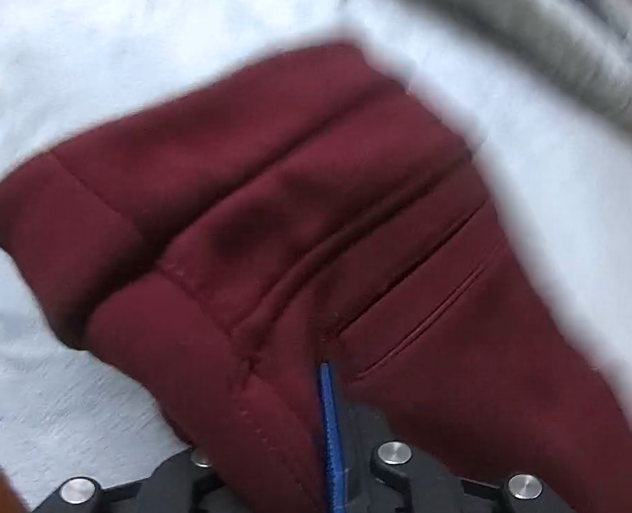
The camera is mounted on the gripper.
### how far between the point at (21, 51) and the point at (322, 195)
Answer in inches. Round it.
8

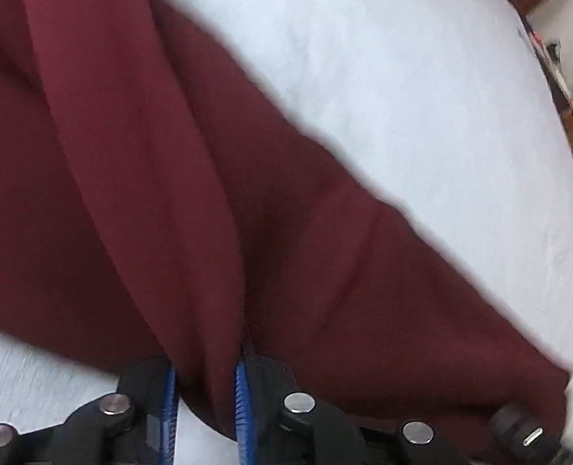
### how far between the point at (470, 191) and the point at (36, 145)
Answer in inches. Round it.
16

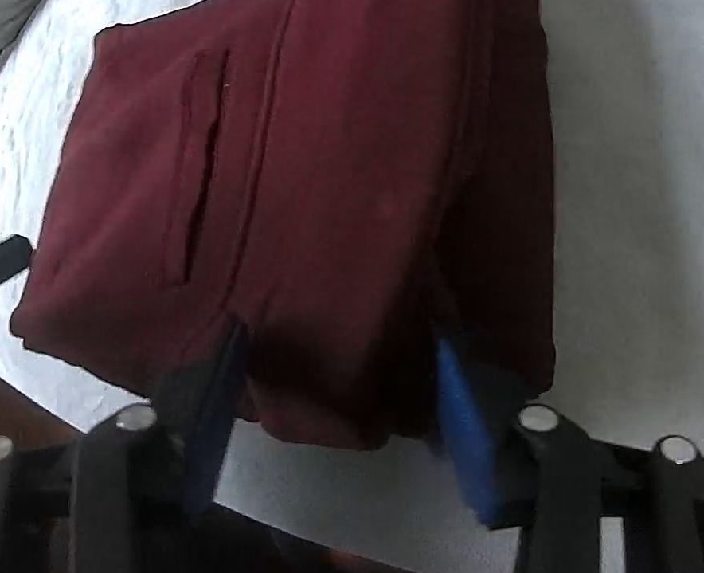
### how far between the point at (369, 464) and the point at (26, 140)
Answer in inches. Round it.
22

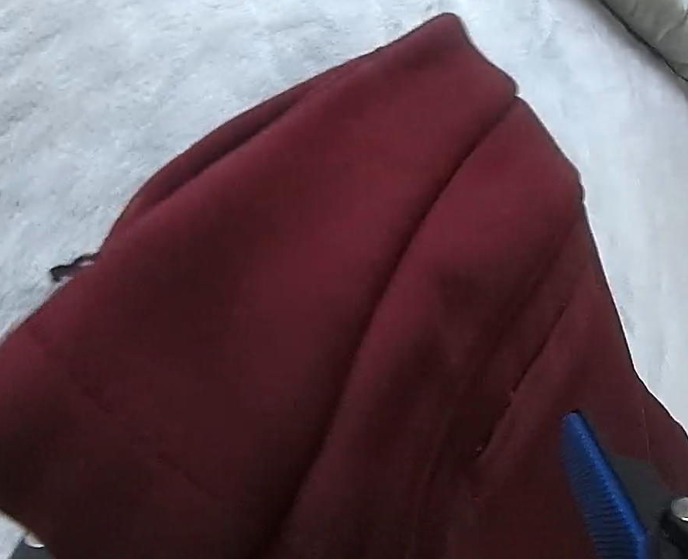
### how far between the point at (248, 7) and the point at (97, 83)
Answer in inches. Round it.
3

